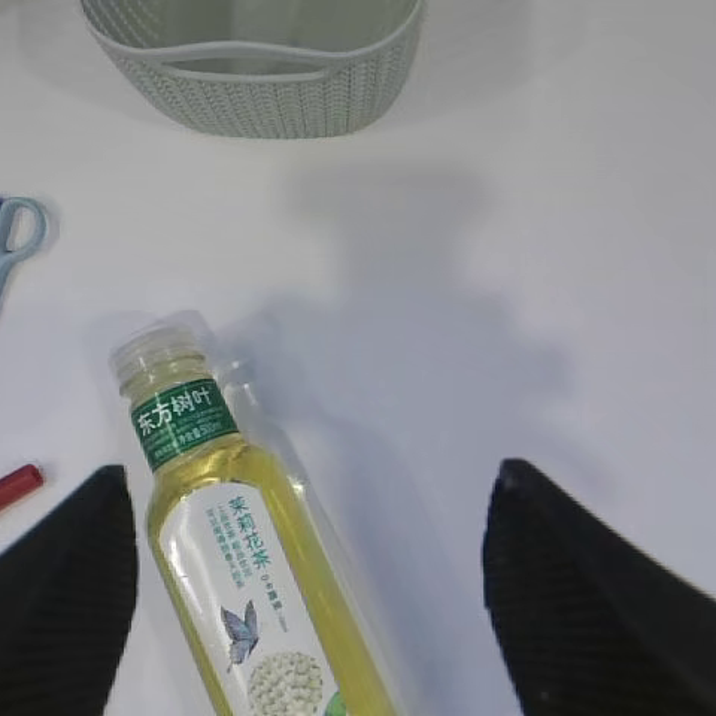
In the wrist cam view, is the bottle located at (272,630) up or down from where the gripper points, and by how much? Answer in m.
Just 0.138 metres down.
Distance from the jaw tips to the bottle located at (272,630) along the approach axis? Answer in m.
Still 0.100 metres.
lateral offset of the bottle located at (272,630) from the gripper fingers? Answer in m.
About 0.011 metres left.
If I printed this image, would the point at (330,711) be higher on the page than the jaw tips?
No.
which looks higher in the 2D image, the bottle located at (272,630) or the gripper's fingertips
In the 2D image, the gripper's fingertips appear higher than the bottle located at (272,630).
